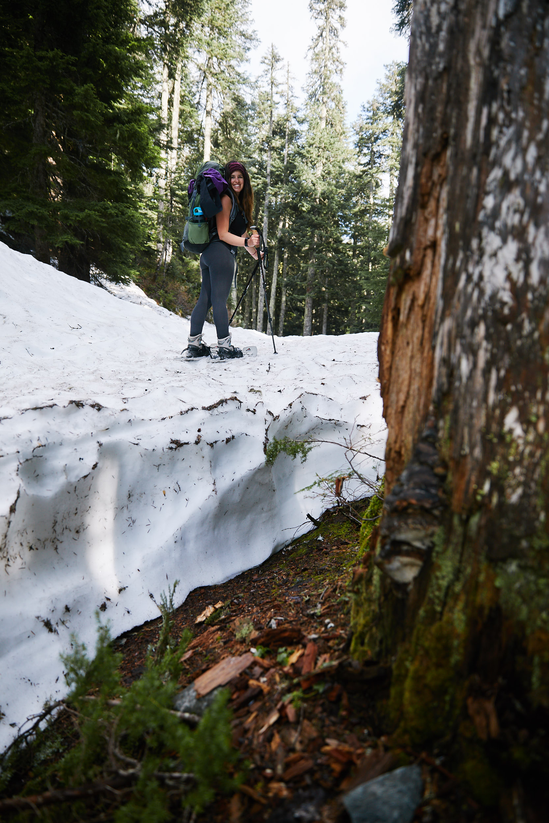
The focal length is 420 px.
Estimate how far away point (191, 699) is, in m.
1.609
